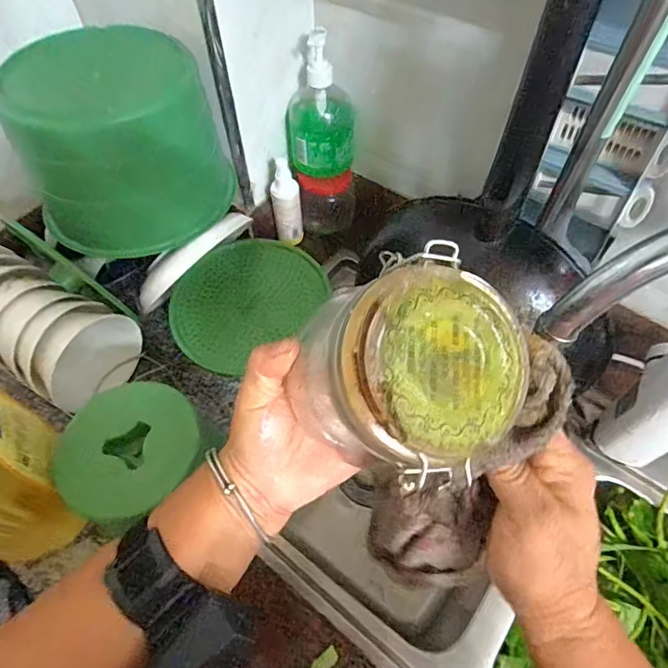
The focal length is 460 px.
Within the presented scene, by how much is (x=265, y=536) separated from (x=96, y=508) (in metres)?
0.181

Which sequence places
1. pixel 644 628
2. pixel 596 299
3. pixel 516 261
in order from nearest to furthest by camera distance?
pixel 596 299
pixel 516 261
pixel 644 628

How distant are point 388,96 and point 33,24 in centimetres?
43.8

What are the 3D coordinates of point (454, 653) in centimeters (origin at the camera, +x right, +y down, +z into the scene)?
(11.8, 31.0, 44.9)

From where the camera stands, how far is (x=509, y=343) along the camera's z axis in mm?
217

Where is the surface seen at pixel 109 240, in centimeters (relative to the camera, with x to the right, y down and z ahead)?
(-22.7, -9.4, 46.8)

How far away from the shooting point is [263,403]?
0.271m

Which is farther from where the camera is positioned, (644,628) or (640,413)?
(644,628)

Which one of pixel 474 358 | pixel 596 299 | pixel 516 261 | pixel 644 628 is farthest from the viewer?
pixel 644 628

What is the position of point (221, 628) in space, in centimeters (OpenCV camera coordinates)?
(-10.6, 27.7, 43.5)

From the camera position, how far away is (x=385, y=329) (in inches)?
7.88

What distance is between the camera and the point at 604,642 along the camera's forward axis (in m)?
0.229

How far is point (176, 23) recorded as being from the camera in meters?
0.488

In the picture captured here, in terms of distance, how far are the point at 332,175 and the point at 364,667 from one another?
56.0 centimetres

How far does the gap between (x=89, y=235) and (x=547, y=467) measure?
451 mm

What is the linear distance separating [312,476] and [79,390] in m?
0.374

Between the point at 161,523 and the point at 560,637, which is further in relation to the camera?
the point at 161,523

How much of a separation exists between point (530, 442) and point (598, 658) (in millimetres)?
108

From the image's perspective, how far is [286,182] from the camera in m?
0.620

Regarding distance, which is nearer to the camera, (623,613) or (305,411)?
(305,411)

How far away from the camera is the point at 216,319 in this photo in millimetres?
525

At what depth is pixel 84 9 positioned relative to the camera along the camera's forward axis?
0.565m

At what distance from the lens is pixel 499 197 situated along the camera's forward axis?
15.31 inches
